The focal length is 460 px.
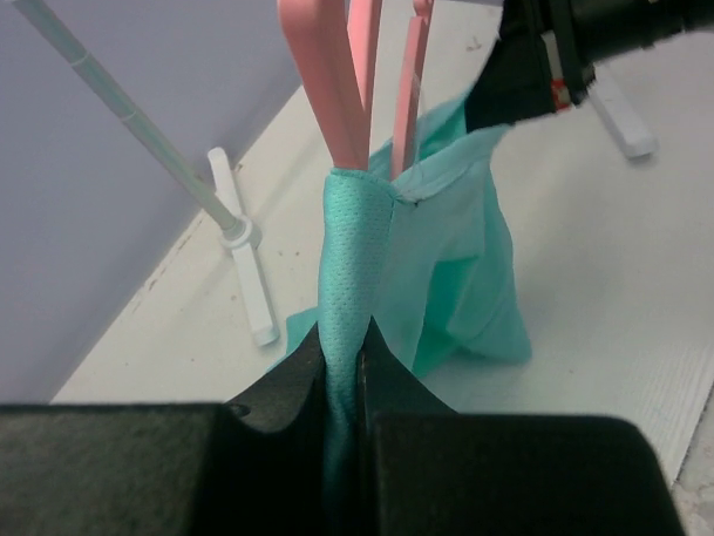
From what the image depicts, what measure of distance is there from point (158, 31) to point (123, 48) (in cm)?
5.8

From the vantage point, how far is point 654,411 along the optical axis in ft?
1.42

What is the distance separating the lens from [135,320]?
68.8 centimetres

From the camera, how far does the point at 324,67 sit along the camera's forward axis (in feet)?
0.27

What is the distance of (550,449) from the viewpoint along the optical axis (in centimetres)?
3.2

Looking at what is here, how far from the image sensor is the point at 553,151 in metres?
0.60

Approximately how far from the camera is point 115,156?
651 mm

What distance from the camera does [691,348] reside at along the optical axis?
1.461 ft

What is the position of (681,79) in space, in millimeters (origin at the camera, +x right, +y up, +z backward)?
(429, 249, -585)

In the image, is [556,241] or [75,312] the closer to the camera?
[556,241]

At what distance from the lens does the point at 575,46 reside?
0.896ft

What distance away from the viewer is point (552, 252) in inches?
21.09

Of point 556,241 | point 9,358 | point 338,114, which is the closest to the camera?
point 338,114

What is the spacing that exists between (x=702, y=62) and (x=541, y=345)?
449 millimetres

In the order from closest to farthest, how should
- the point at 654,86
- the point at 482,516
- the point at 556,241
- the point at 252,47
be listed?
1. the point at 482,516
2. the point at 556,241
3. the point at 654,86
4. the point at 252,47

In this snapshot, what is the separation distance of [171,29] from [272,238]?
325 millimetres

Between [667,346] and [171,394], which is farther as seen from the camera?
[171,394]

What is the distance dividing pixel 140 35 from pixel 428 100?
41.7cm

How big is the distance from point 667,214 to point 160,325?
2.230 feet

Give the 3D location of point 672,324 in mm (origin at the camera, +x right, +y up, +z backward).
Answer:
(327, -58, -461)

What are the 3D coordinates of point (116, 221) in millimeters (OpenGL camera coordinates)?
(-359, 70, -688)

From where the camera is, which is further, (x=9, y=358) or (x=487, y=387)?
(x=9, y=358)

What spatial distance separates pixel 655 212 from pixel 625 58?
25.9 cm
